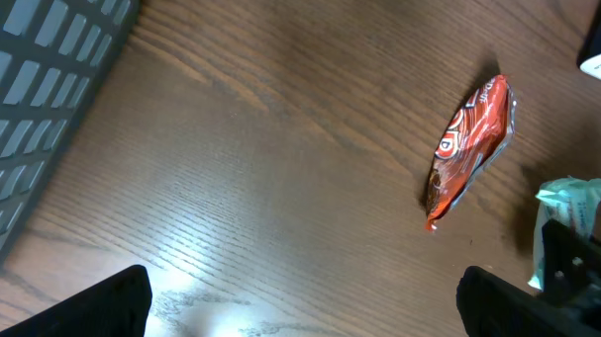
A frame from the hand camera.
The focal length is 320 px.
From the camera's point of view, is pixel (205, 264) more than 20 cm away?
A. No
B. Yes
B. Yes
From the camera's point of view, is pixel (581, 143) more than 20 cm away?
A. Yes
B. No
A. Yes
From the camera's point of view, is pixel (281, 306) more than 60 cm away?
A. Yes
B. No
B. No
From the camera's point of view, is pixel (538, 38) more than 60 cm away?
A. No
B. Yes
A. No
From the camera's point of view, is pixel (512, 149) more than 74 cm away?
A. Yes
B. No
B. No
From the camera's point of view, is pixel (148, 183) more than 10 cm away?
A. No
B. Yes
B. Yes
